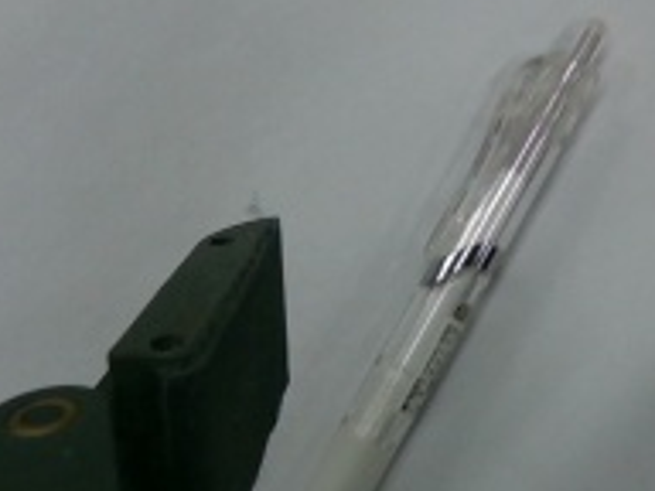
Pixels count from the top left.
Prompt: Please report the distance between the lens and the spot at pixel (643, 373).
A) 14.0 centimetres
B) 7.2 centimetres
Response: A)

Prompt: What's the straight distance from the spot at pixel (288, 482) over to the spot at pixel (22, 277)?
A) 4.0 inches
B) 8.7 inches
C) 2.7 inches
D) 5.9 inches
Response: C)

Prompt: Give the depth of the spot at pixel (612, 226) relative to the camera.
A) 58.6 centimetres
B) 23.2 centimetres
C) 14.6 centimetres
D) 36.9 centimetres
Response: C)

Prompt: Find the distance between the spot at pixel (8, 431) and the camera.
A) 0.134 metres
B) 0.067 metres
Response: B)

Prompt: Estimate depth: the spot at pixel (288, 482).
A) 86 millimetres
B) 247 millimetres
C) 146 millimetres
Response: C)

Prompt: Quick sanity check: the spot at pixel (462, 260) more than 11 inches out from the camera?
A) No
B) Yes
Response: A)

